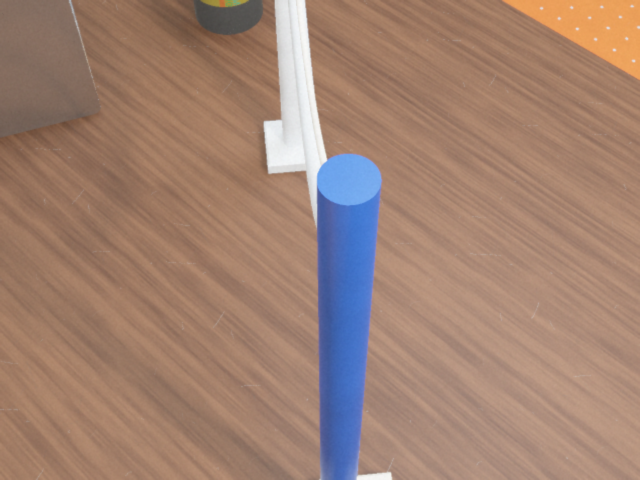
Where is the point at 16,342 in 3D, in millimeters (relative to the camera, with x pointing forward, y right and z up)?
(803, -264, -89)

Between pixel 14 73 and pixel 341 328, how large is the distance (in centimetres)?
56.4

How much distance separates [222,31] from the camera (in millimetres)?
1011

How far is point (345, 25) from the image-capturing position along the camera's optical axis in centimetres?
102.3

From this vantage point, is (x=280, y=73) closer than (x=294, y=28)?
No

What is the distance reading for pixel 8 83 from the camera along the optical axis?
2.843ft

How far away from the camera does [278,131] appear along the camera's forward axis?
3.009 feet

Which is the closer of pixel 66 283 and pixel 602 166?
pixel 66 283

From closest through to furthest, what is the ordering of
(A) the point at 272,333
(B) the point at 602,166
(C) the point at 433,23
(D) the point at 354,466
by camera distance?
(D) the point at 354,466
(A) the point at 272,333
(B) the point at 602,166
(C) the point at 433,23

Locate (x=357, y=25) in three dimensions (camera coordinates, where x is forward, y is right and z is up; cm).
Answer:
(102.3, 4.1, 23.7)

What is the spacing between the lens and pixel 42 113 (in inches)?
36.23

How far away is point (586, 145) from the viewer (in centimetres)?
92.4

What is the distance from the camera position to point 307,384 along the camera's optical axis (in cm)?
77.9

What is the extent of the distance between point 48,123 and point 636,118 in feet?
1.97

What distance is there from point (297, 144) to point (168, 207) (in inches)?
5.48

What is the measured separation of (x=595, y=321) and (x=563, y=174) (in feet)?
0.54

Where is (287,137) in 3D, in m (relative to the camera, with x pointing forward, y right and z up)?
(0.894, -0.031, 0.099)

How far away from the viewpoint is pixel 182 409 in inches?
30.21

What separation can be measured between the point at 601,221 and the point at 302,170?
0.29 meters

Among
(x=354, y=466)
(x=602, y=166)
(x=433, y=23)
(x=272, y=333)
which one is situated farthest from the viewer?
(x=433, y=23)

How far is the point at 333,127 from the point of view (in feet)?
3.08

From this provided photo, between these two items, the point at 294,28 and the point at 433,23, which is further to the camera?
the point at 433,23

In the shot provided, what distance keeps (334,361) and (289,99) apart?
446mm
